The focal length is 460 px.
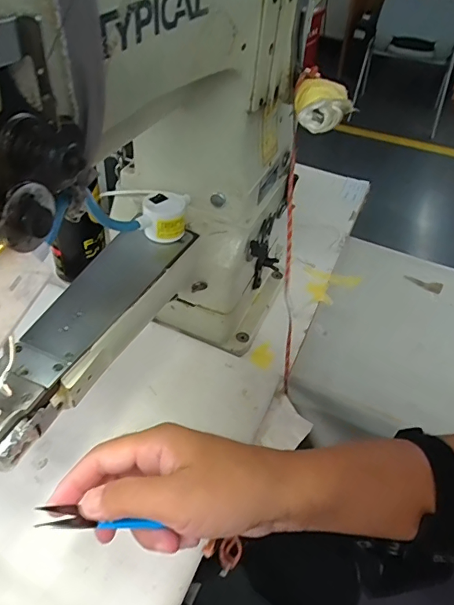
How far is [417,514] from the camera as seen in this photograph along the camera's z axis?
304mm

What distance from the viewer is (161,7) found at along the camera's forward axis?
0.232 metres

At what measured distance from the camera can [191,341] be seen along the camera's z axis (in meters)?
0.492

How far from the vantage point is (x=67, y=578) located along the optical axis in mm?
332

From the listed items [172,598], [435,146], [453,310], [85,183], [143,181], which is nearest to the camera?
[85,183]

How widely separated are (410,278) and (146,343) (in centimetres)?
65.9

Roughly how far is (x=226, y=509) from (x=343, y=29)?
271.8 cm

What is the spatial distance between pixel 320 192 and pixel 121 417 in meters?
0.518

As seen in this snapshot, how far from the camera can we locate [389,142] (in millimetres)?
2652

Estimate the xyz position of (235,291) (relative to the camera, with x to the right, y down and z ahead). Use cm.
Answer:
(0.9, -1.1, 46.8)

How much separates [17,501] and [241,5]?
40.1 centimetres

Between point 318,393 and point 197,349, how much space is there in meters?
0.334

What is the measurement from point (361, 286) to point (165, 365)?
1.866 feet

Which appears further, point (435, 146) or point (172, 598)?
point (435, 146)

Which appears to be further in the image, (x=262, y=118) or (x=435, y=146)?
(x=435, y=146)

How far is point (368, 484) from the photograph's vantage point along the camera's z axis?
0.295 meters

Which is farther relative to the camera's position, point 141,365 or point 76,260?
point 76,260

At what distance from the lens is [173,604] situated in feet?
1.065

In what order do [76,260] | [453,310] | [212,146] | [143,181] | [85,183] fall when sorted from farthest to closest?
[453,310] > [76,260] > [143,181] > [212,146] > [85,183]

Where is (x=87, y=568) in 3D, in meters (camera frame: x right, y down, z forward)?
(-0.103, 0.197, 0.338)

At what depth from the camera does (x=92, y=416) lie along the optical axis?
426mm

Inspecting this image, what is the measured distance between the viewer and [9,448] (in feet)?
0.884

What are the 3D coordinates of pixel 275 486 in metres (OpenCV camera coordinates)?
(0.029, 0.109, 0.271)
